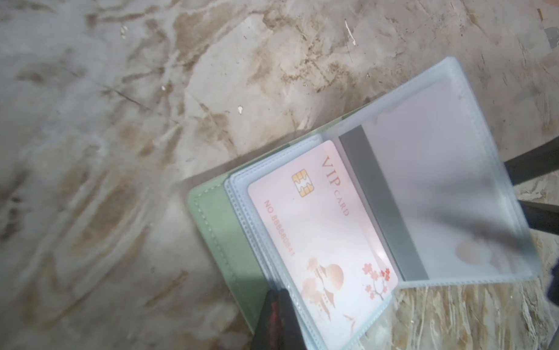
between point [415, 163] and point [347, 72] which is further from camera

point [347, 72]

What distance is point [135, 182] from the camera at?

about 0.085 m

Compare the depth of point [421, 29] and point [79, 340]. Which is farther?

point [421, 29]

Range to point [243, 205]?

about 0.090 m

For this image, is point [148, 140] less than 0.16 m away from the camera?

yes

